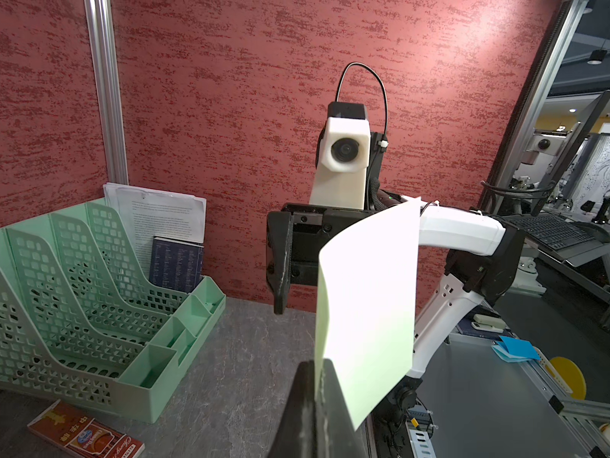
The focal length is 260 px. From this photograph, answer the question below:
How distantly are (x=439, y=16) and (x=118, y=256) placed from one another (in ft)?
3.064

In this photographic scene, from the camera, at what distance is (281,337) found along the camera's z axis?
0.720 meters

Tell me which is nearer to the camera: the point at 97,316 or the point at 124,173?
the point at 97,316

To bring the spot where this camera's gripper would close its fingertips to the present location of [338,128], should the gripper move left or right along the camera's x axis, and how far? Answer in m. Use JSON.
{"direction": "right", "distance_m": 0.020}

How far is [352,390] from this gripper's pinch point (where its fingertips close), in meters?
0.035

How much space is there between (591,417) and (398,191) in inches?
28.43

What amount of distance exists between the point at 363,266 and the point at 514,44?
769 mm

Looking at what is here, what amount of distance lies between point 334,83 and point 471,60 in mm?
328

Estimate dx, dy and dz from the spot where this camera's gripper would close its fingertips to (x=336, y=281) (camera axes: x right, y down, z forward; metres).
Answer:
(0.009, -0.029, 0.010)

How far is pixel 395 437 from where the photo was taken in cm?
51.2

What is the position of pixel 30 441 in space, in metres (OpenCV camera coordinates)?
(-0.458, 0.332, 0.449)

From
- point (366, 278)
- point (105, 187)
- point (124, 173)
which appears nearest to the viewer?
point (366, 278)

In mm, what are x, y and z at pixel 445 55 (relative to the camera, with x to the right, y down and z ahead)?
(332, -384, 590)

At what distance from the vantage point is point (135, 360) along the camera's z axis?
50.6 centimetres

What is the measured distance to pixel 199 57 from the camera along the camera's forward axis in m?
0.626

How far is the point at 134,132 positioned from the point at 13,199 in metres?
0.288

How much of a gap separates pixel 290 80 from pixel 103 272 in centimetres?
60.8

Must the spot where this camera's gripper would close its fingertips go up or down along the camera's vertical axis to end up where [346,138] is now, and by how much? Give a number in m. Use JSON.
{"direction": "up", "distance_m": 0.112}

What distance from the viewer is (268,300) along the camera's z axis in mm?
866

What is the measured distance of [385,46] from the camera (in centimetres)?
59.3

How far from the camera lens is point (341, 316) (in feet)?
0.359

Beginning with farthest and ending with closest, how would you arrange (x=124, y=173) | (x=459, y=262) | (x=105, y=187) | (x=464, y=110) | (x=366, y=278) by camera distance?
(x=124, y=173)
(x=105, y=187)
(x=464, y=110)
(x=459, y=262)
(x=366, y=278)

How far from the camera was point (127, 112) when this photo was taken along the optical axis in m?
0.682

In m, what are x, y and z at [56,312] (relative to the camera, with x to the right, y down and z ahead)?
(-0.505, 0.159, 0.545)

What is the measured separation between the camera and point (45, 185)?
55.4 centimetres

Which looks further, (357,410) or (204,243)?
(204,243)
